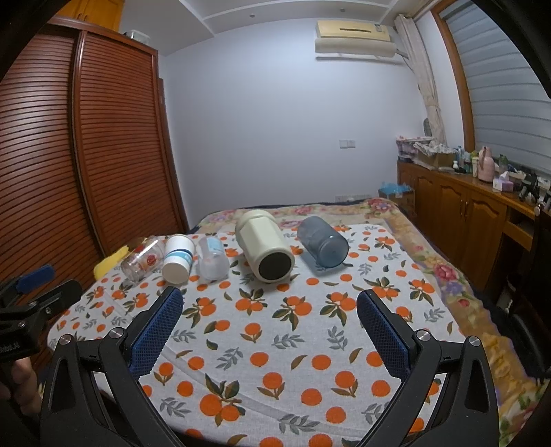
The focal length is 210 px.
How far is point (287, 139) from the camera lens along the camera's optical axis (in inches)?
83.33

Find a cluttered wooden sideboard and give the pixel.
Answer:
[465,203]

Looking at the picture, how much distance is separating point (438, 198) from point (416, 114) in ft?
4.043

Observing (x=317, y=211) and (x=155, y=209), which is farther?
(x=317, y=211)

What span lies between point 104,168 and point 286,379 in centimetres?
111.1

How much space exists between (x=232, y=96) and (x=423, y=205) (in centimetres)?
221.8

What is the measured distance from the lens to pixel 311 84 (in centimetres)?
183.8

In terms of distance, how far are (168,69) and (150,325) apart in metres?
2.953

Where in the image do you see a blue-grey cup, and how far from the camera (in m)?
[322,241], 0.347 m

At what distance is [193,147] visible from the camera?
2.249 m

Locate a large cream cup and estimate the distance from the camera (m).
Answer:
(264, 246), 0.324 m

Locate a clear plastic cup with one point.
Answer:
[212, 258]

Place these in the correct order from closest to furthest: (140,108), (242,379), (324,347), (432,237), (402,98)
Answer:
(242,379), (324,347), (140,108), (432,237), (402,98)

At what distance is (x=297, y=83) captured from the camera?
185.2 centimetres

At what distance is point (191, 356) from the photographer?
214mm

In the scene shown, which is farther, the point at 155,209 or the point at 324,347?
the point at 155,209

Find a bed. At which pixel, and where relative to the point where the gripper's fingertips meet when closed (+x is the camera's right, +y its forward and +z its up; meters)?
[348, 213], offset (0.517, 1.206, 0.130)

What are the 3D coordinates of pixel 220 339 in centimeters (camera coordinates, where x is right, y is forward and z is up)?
(-6.4, 24.2, -14.4)

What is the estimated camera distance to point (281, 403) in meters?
0.153

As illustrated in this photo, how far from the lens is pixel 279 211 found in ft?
5.062

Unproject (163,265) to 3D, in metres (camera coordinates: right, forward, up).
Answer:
(-0.193, 0.344, -0.069)

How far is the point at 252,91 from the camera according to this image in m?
1.938
